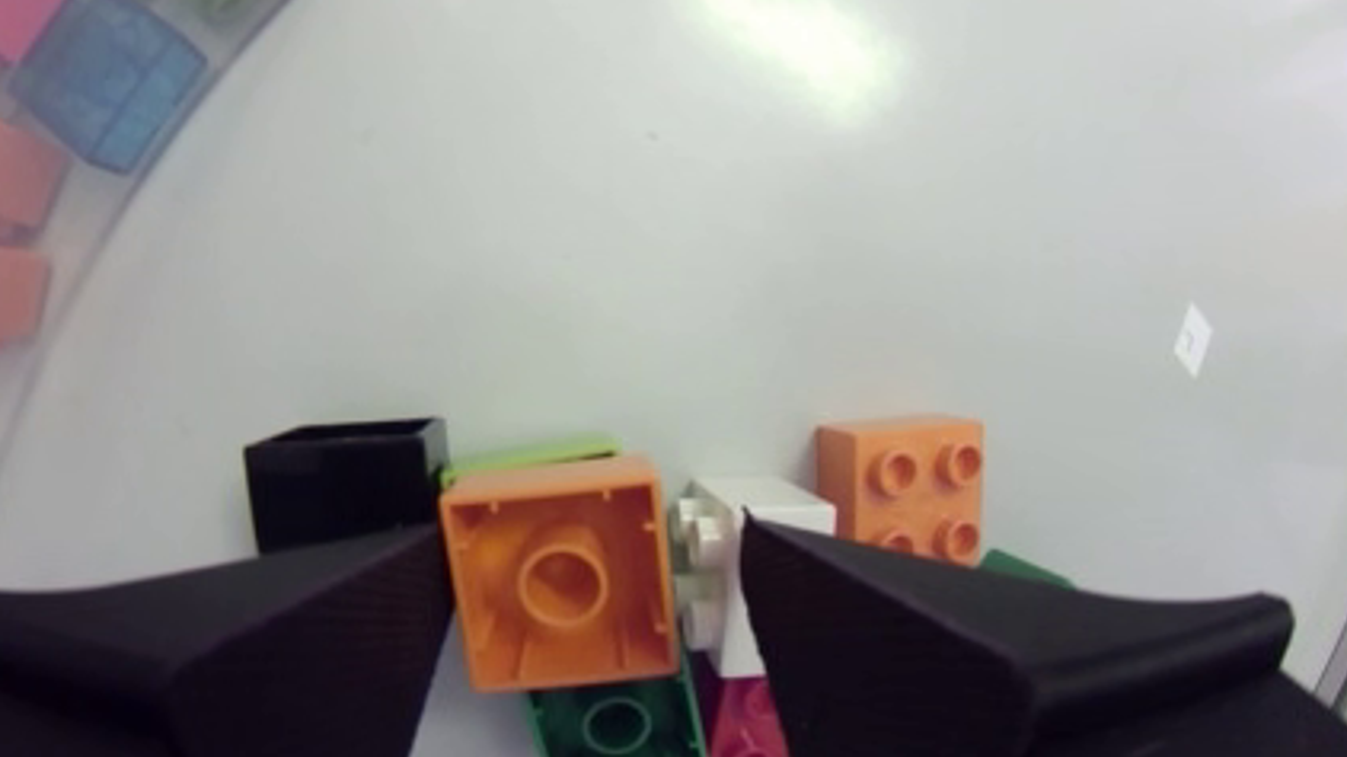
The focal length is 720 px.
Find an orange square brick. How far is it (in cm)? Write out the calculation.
Location: (553, 528)
Edge pixels: (456, 588), (668, 563)
Size in the image = sqrt((668 - 456)**2 + (588 - 563)**2) = 213 px
Real size ~ 3.0 cm
Distance = focal length * real size / size in the image = 720 * 3.0 / 213 = 10.1 cm
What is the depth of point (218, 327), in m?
0.138
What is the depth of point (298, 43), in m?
0.139
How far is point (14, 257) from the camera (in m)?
0.104
